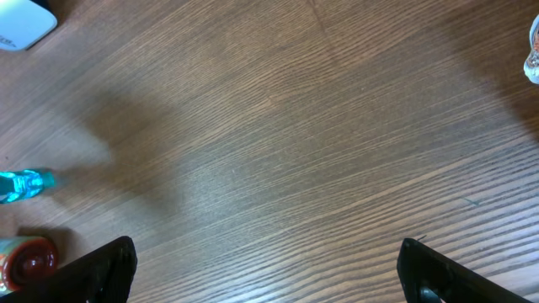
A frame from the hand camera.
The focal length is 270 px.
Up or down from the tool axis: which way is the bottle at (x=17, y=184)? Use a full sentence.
In the end effector's frame, pointing straight at the bottle at (x=17, y=184) requires the gripper to move down.

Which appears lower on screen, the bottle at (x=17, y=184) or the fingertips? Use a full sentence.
In the camera image, the fingertips appear lower than the bottle at (x=17, y=184).

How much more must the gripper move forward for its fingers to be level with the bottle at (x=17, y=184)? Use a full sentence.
Along the tool axis, the bottle at (x=17, y=184) sits beyond the tool tip by 21.3cm.

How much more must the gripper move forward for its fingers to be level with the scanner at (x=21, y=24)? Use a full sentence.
Along the tool axis, the scanner at (x=21, y=24) sits beyond the tool tip by 28.2cm.

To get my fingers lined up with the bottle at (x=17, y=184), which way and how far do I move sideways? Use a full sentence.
Relative to the jaws, the side-to-side position of the bottle at (x=17, y=184) is 31.0cm left.

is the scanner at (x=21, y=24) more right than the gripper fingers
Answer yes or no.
no

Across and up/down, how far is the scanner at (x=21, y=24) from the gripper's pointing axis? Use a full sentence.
The sideways and vertical offset from the gripper's axis to the scanner at (x=21, y=24) is 29.4cm left and 7.4cm up.

